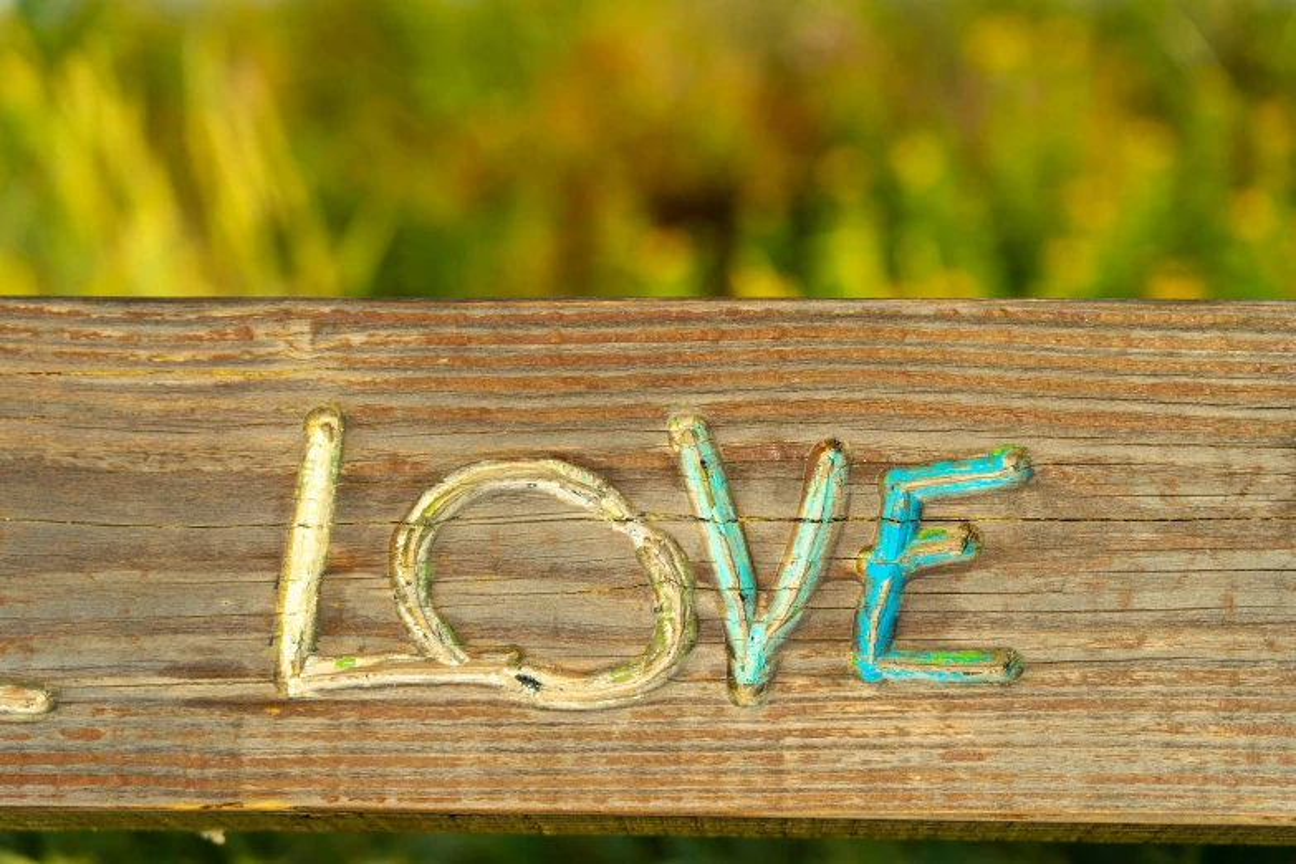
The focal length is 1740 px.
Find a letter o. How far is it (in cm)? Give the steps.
Position in the image: (517, 667)
Edge pixels: (401, 525), (692, 644)
Size in pixels = sqrt((692 - 401)**2 + (644 - 525)**2) = 314 px
Physical size ~ 5.5 cm
Distance = focal length * physical size / size in pixels = 1740 * 5.5 / 314 = 30.5 cm
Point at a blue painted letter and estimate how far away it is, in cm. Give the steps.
Position in the image: (737, 561)
Edge pixels: (700, 419), (760, 697)
Size in pixels = sqrt((760 - 700)**2 + (697 - 419)**2) = 284 px
Physical size ~ 4.9 cm
Distance = focal length * physical size / size in pixels = 1740 * 4.9 / 284 = 30.0 cm
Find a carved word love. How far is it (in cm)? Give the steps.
Position in the image: (659, 566)
Edge pixels: (282, 586), (977, 547)
Size in pixels = sqrt((977 - 282)**2 + (586 - 547)**2) = 696 px
Physical size ~ 12.1 cm
Distance = focal length * physical size / size in pixels = 1740 * 12.1 / 696 = 30.2 cm
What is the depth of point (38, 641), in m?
0.31
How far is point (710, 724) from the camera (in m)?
0.30
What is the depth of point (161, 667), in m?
0.30
